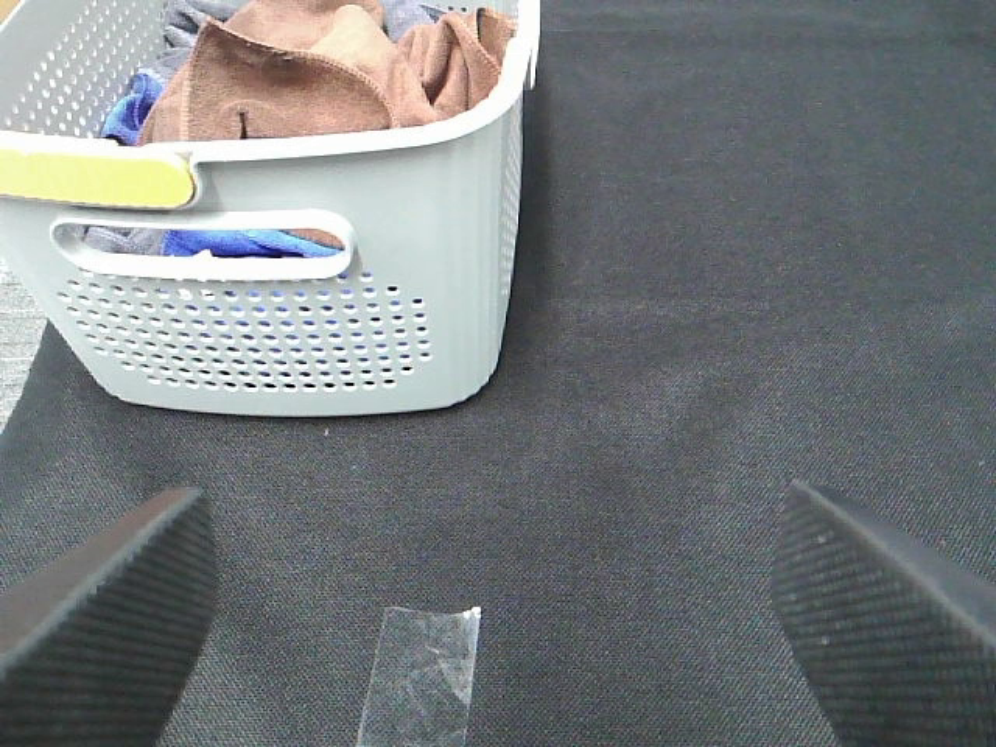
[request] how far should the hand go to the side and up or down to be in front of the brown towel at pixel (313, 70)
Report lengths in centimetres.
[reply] 9.9 centimetres left / 5.9 centimetres up
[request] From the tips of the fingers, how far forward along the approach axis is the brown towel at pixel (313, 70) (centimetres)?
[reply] 36.9 centimetres
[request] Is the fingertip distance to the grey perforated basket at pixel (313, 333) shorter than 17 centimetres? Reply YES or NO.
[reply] NO
